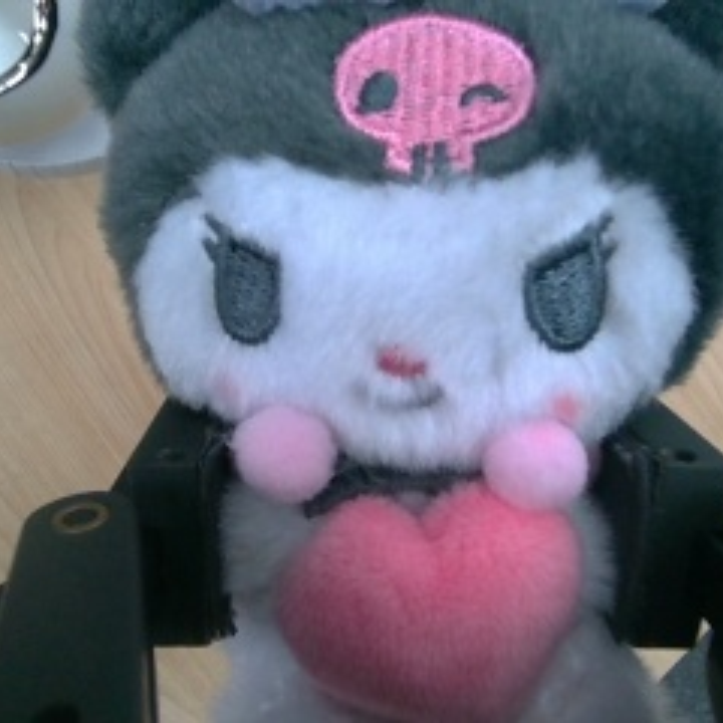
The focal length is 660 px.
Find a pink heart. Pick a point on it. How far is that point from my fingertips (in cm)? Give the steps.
Where the fingertips would meet: pixel (391, 399), depth ≈ 11.2 cm
Pink heart: pixel (426, 604), depth ≈ 6.8 cm
Forward = object depth - fingertip depth = 6.8 - 11.2 = -4.4 cm
Right of the fingertips ≈ 0.0 cm
Down from the fingertips ≈ 1.9 cm
Distance = sqrt(forward^2 + right^2 + down^2) = sqrt((-4.4)^2 + 0.0^2 + 1.9^2) = 4.8 cm
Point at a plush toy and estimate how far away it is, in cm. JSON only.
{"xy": [426, 215], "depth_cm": 6.7}
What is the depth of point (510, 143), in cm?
6.5
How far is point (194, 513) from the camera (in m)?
0.07
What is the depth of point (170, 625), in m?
0.08
